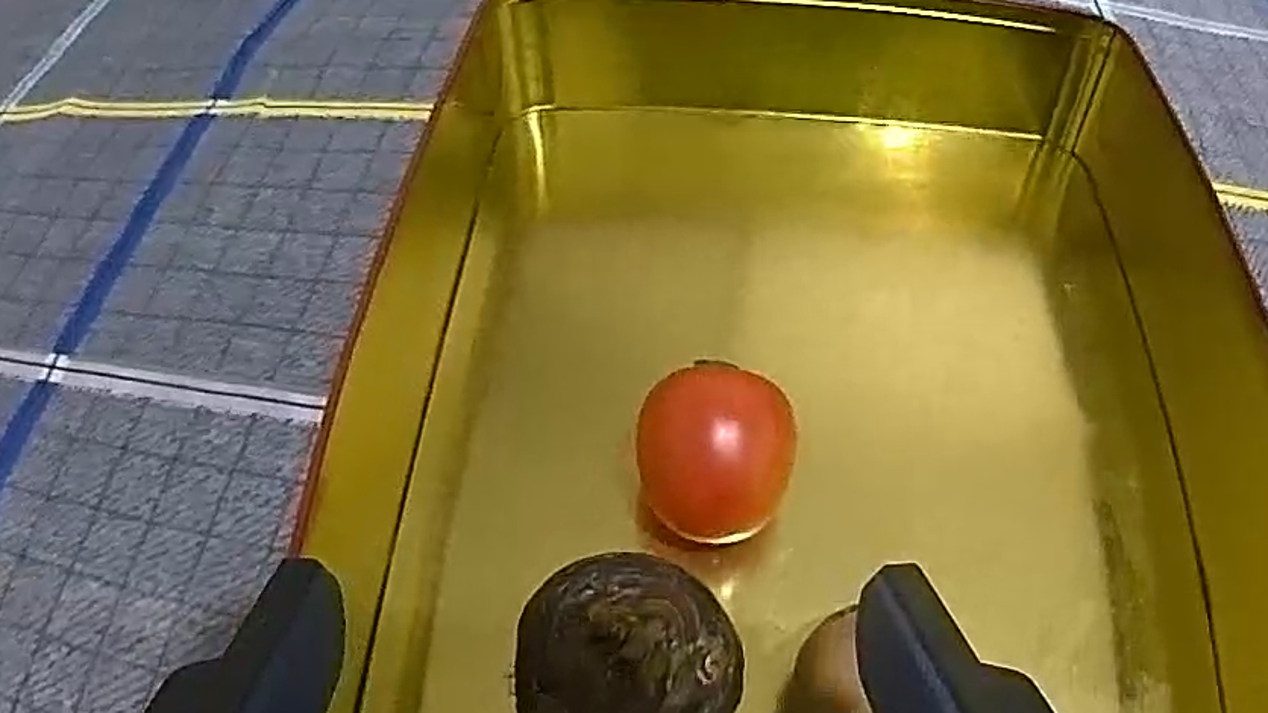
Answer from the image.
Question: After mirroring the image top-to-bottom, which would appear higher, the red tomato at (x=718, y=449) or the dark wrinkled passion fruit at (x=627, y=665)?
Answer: the dark wrinkled passion fruit

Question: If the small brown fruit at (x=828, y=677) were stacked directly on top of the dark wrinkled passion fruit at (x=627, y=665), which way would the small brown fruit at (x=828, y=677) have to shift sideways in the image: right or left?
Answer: left

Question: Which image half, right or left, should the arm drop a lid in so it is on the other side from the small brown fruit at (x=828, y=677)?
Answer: left

